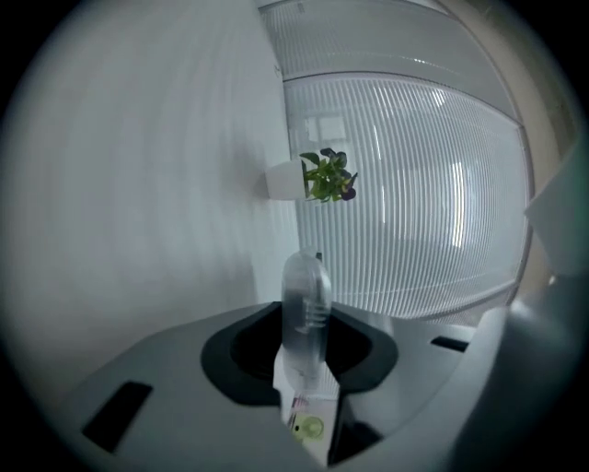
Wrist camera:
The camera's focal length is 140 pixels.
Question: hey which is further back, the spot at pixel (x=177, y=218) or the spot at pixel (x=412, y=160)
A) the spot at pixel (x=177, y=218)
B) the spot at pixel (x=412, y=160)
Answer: B

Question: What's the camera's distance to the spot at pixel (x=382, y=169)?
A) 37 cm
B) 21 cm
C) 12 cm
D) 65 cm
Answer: A

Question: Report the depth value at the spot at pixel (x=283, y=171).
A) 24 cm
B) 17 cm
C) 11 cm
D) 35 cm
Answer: A

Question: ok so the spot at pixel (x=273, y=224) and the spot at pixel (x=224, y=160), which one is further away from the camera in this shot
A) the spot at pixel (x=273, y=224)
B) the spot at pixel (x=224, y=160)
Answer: A

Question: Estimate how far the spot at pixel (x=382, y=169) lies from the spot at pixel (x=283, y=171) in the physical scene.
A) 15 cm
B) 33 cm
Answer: B

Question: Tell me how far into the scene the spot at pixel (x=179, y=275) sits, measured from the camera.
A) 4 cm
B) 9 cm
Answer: B

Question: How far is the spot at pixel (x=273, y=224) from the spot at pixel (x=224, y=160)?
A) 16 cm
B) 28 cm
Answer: A

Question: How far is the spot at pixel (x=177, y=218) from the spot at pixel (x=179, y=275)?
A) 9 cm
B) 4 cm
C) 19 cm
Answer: B

